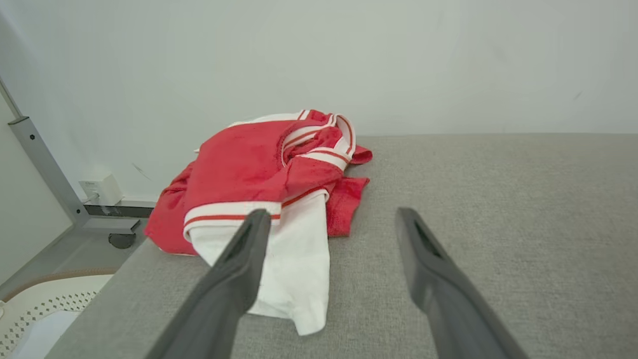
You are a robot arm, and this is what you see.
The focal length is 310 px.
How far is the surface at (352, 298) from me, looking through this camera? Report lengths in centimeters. 22.2
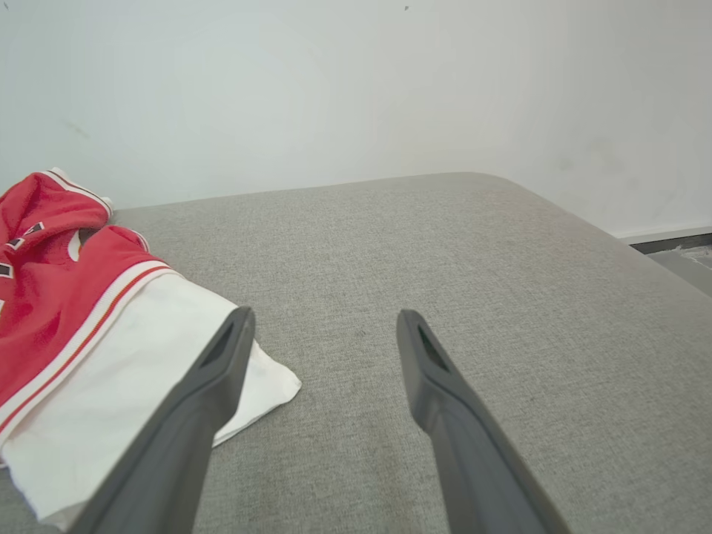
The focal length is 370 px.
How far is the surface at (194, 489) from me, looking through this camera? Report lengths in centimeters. 6.7
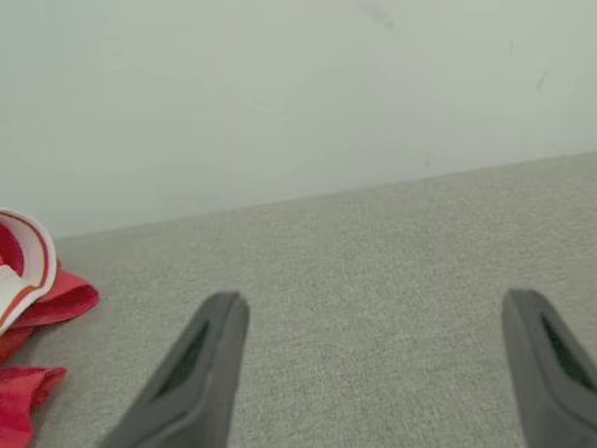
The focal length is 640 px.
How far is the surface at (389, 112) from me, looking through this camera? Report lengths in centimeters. 61.7
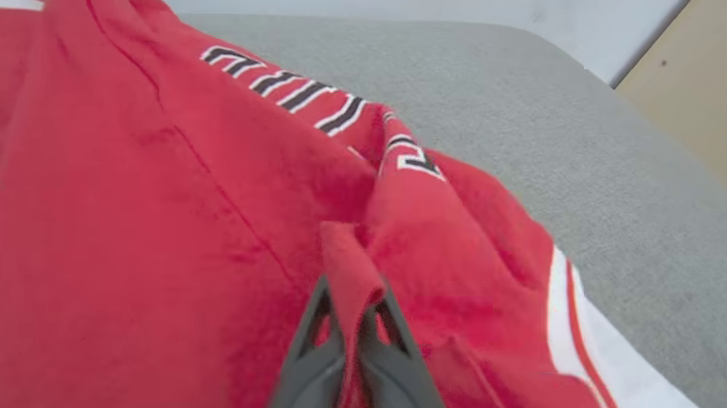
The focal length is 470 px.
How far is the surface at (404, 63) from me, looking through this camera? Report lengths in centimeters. 36.3
